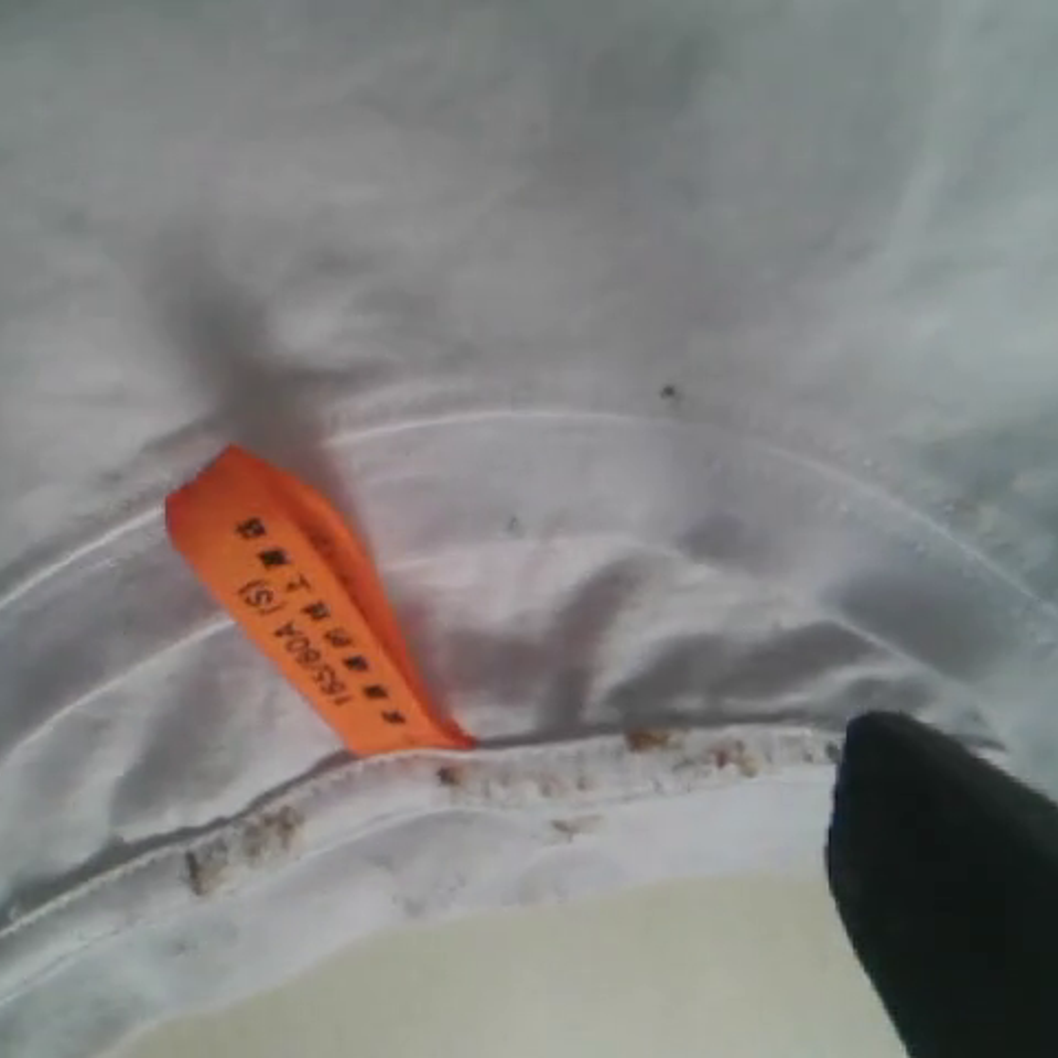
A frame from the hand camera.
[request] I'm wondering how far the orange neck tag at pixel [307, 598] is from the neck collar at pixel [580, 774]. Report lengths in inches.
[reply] Straight line: 1.8 inches.
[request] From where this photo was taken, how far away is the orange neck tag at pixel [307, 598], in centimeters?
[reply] I'd estimate 12.6 centimeters.
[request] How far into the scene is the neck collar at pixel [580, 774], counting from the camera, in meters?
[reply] Looks like 0.142 meters.
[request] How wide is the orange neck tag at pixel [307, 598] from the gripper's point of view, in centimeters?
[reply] Looks like 1.6 centimeters.
